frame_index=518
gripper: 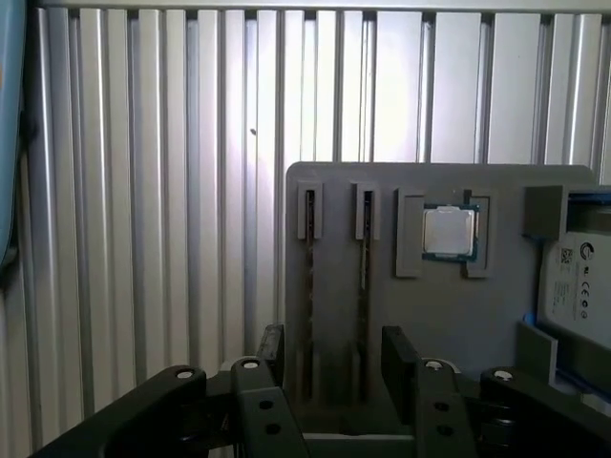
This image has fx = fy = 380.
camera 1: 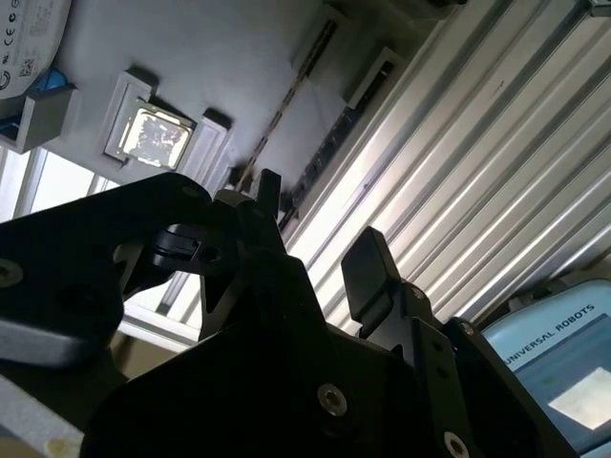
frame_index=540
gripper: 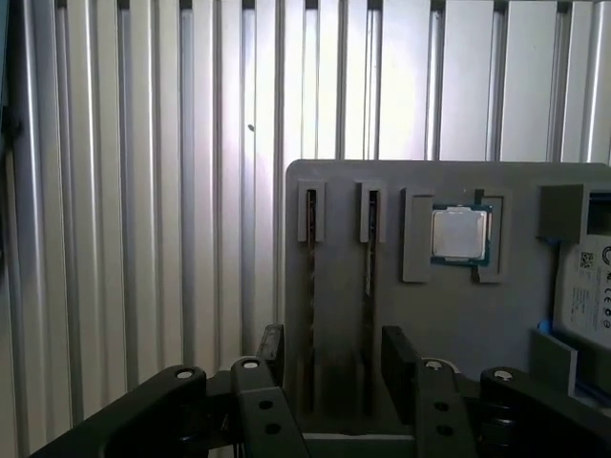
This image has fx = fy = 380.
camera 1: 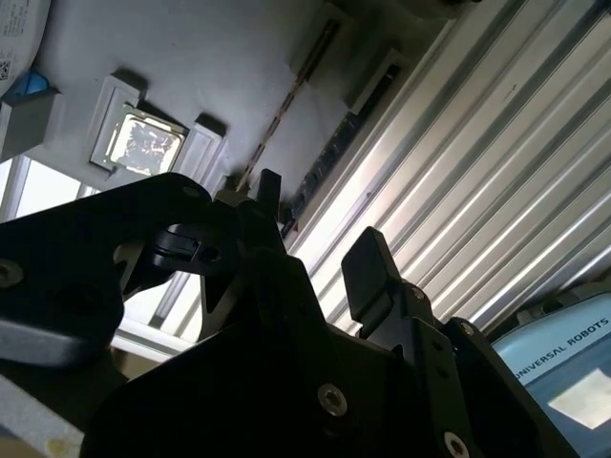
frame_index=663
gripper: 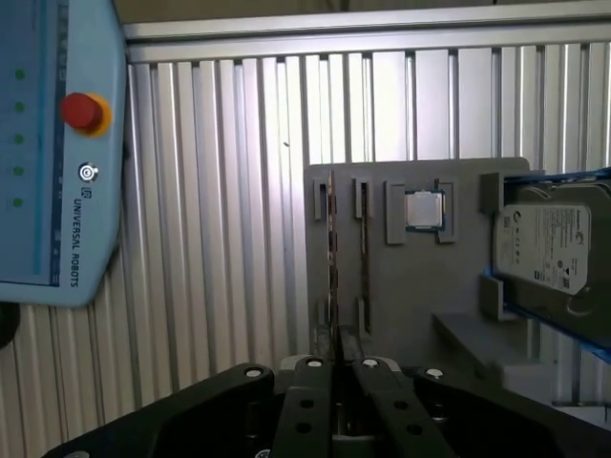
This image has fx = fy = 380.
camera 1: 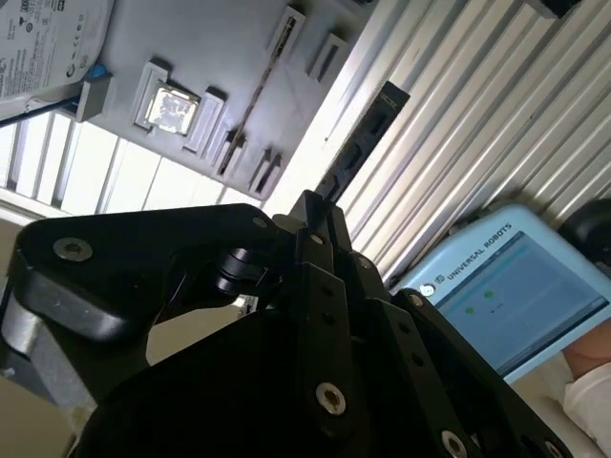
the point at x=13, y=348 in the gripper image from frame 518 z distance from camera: 269 millimetres.
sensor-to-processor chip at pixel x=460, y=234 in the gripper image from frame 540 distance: 228 millimetres.
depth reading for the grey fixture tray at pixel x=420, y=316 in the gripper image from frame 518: 257 millimetres.
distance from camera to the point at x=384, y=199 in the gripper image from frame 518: 248 millimetres.
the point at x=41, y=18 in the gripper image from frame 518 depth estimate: 248 millimetres.
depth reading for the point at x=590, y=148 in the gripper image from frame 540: 238 millimetres.
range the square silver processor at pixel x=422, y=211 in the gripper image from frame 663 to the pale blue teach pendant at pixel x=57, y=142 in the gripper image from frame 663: 331 millimetres.
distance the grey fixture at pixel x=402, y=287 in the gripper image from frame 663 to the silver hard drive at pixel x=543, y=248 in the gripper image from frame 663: 124 millimetres.
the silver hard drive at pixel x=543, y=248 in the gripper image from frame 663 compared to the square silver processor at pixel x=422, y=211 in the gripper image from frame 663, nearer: The silver hard drive.
